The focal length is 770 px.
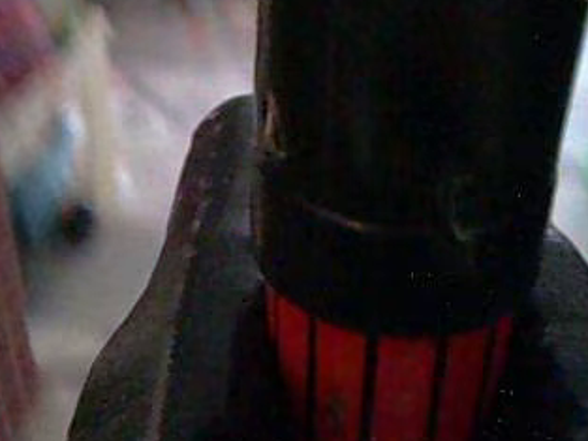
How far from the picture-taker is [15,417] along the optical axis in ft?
3.001

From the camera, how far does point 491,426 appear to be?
0.068 metres

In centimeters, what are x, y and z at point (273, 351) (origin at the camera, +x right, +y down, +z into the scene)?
(-0.2, 1.1, 6.4)

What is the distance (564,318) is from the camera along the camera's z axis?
67 millimetres

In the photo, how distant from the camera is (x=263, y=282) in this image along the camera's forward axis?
0.066m

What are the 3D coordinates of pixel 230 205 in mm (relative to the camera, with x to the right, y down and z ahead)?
(-6, -2, 74)

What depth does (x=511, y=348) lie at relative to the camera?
0.068 m

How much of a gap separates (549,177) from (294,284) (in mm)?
21

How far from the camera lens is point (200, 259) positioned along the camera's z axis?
0.069 m

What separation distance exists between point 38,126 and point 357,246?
97.9 cm

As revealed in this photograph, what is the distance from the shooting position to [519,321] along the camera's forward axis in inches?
2.69

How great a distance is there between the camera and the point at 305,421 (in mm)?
66

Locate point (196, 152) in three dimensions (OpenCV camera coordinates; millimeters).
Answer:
(-11, -8, 86)

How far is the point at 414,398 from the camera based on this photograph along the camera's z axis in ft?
0.201
